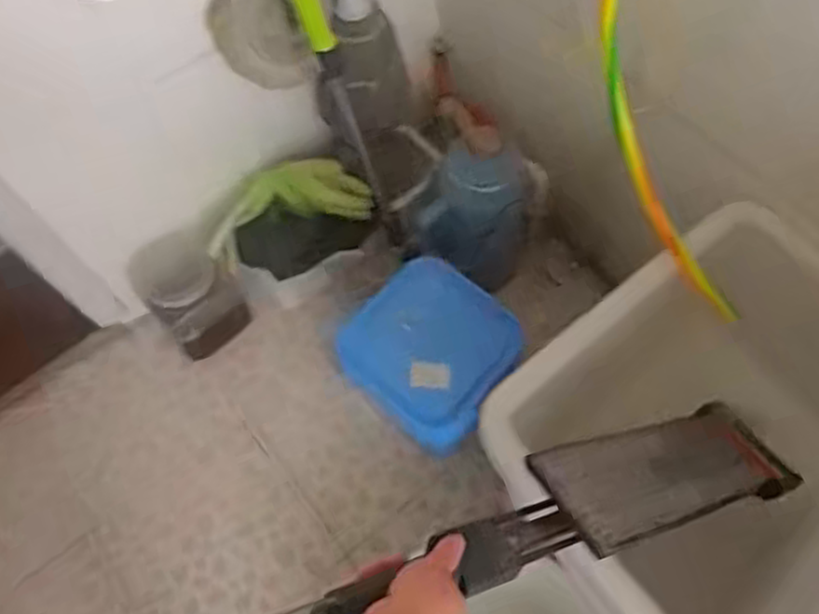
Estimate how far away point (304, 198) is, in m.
1.288
